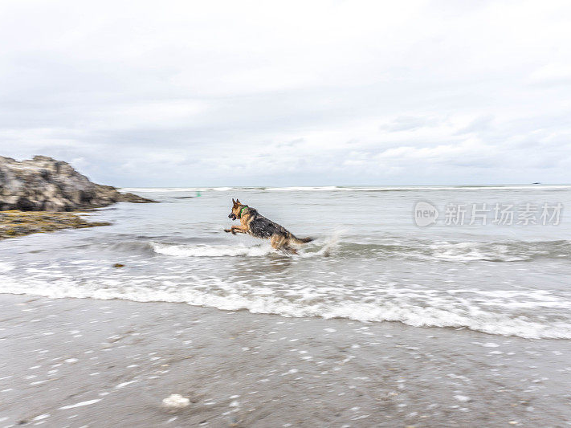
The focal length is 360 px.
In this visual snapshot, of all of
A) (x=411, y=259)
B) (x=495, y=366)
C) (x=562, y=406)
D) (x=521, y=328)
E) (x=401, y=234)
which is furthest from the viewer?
(x=401, y=234)

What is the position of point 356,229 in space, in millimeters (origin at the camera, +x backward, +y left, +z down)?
(-15052, -2953, 640)

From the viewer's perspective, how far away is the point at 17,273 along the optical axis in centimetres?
698

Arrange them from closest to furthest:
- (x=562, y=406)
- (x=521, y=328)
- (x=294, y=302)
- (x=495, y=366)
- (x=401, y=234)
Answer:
(x=562, y=406)
(x=495, y=366)
(x=521, y=328)
(x=294, y=302)
(x=401, y=234)

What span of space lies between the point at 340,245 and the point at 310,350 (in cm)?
739

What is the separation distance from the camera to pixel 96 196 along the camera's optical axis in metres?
29.4

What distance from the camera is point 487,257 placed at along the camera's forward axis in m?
9.14

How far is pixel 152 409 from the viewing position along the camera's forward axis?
2651 millimetres

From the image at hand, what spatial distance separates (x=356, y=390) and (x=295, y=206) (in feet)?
94.8

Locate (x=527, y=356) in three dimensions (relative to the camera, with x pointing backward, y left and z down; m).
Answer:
(-3.69, -2.41, 1.42)

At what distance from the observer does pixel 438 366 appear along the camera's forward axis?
135 inches

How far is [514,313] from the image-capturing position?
492cm

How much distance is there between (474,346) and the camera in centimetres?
392

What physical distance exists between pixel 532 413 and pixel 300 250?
8.09 m

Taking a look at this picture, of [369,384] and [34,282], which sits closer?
[369,384]

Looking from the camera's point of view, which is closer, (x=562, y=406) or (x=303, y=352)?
(x=562, y=406)

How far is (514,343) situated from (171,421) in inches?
143

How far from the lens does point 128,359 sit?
11.4ft

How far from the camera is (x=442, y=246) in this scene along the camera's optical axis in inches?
422

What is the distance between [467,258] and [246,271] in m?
5.45

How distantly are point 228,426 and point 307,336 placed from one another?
5.97ft

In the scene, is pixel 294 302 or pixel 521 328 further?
pixel 294 302

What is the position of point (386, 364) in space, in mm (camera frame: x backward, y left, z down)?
(-3468, -962, 1434)
